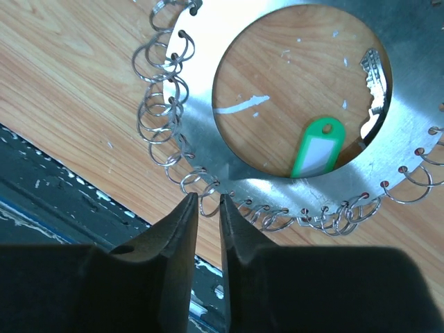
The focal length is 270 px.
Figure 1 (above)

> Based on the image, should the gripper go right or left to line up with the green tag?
right
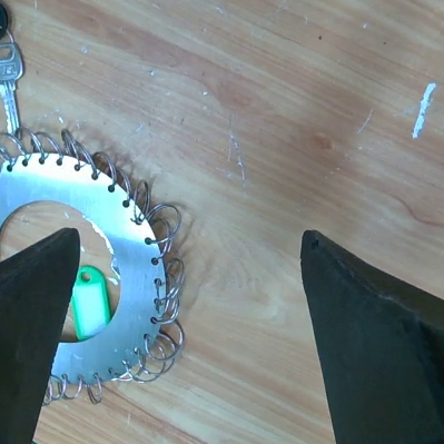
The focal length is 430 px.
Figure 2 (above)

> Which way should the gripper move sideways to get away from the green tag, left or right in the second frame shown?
right
